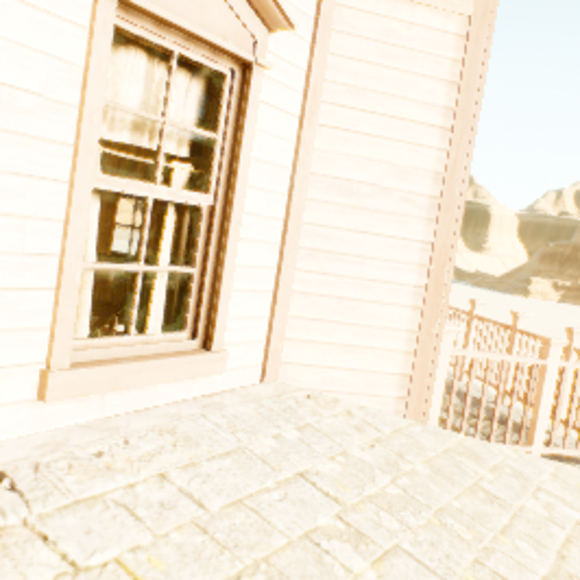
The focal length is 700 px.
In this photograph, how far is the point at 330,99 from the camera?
4.65 m

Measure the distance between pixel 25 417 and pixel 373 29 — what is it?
326cm

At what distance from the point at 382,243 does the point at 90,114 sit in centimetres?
236

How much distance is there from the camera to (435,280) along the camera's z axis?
16.2 feet

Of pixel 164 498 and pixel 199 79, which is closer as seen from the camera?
pixel 164 498

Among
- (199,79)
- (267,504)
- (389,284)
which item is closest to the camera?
(267,504)

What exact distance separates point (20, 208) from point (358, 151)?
8.11 feet

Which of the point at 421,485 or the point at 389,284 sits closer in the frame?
the point at 421,485

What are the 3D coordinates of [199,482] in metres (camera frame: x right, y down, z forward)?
(-0.41, 0.89, 3.28)

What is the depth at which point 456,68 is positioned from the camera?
4.81 meters

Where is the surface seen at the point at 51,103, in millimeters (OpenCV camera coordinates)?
(-983, -778, 2965)

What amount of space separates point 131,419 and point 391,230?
224cm

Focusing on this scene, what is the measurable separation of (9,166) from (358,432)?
2.66m

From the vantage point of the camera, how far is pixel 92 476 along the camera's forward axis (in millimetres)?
3048

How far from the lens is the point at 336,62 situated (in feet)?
15.2

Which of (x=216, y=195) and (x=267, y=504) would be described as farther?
(x=216, y=195)

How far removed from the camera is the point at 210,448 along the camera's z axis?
362 cm

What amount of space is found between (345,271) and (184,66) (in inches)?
68.9

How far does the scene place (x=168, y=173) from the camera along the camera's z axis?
908cm

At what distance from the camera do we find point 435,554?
342 cm

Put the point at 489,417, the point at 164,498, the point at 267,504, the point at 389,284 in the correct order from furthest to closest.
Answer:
the point at 489,417 → the point at 389,284 → the point at 267,504 → the point at 164,498

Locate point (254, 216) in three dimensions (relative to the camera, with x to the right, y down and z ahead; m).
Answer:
(-0.21, -0.45, 4.29)

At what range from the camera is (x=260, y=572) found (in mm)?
2827
